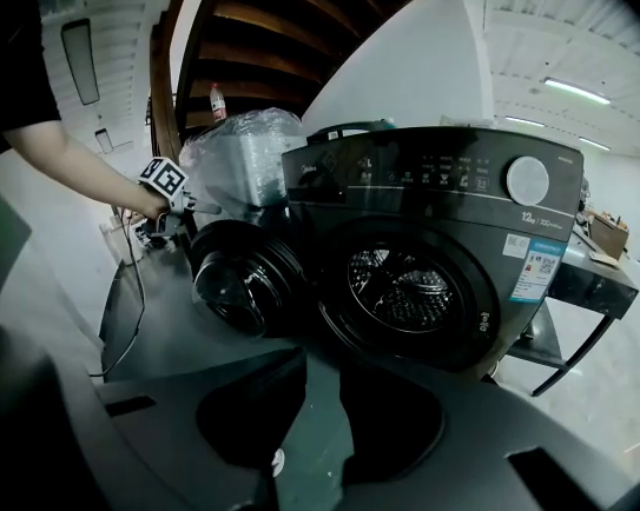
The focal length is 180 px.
Of point (327, 422) and point (422, 180), the camera is farther from point (327, 422).
A string stretched from point (281, 191) to the black front-loading washing machine at (448, 193) would measure 68.4 cm.
The black front-loading washing machine at (448, 193) has a depth from the camera of 22.2 cm.
Along the camera's viewing axis, point (281, 191) is 76.8 cm out.
